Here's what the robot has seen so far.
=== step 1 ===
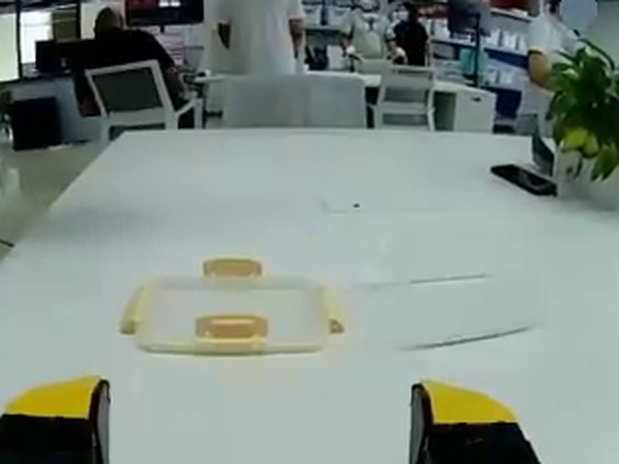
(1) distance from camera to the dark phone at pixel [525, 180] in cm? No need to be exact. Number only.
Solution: 83
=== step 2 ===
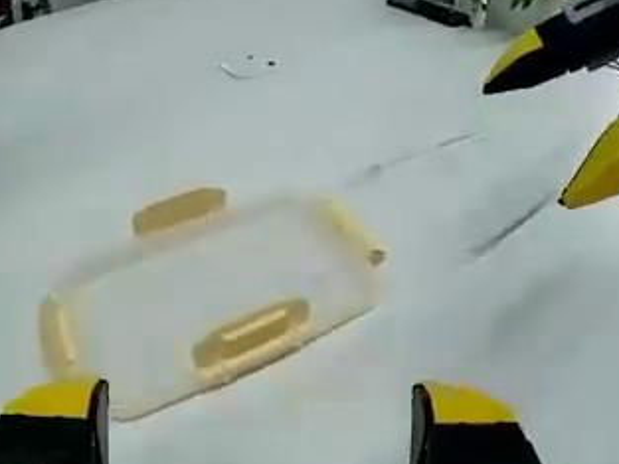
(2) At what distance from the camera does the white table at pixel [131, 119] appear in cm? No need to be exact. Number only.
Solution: 37
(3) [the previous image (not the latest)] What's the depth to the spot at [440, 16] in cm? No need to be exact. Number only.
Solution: 463
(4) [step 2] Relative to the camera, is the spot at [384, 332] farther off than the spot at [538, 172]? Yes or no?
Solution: no
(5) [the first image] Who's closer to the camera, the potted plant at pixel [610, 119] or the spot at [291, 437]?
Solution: spot at [291, 437]
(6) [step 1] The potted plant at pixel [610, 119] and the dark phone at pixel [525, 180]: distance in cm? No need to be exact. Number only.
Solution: 24
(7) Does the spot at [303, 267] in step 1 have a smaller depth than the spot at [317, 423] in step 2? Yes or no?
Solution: no
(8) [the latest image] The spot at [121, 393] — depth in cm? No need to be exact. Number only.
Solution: 18
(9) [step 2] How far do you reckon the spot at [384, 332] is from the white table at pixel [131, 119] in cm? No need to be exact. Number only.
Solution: 31
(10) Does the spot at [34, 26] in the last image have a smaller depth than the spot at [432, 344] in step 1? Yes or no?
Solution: no
